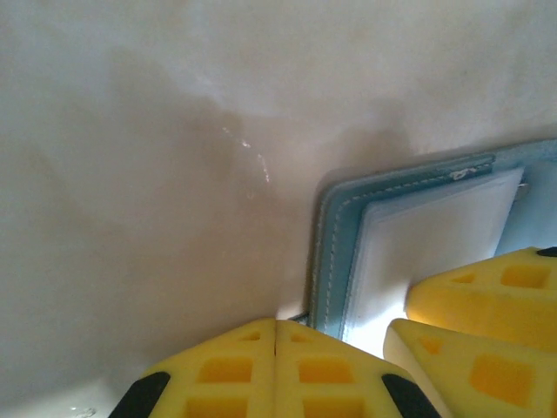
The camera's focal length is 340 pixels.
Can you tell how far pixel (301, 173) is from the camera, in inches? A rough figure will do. 3in
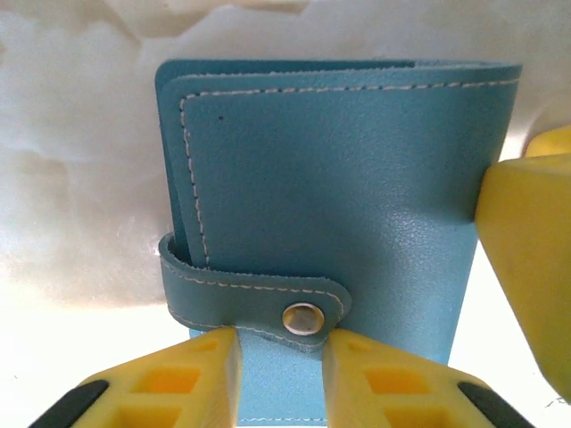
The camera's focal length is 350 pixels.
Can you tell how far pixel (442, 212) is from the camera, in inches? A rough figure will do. 3in
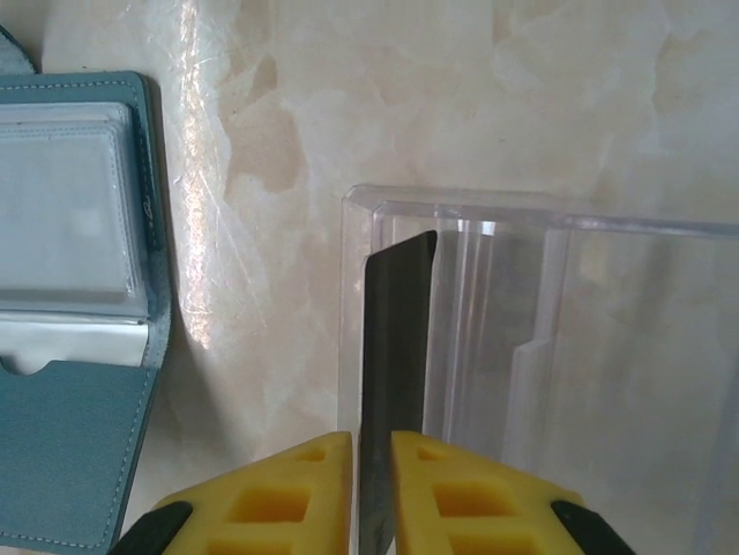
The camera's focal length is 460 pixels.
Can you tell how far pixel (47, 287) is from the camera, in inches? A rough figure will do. 6in
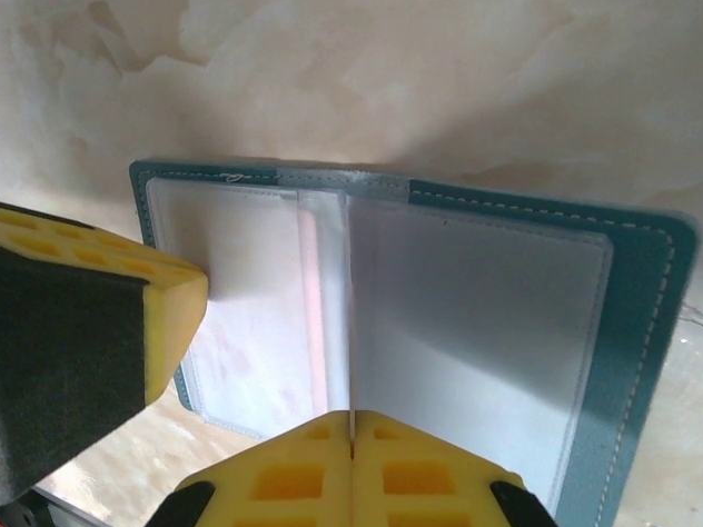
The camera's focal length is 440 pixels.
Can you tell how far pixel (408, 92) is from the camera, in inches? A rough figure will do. 4in
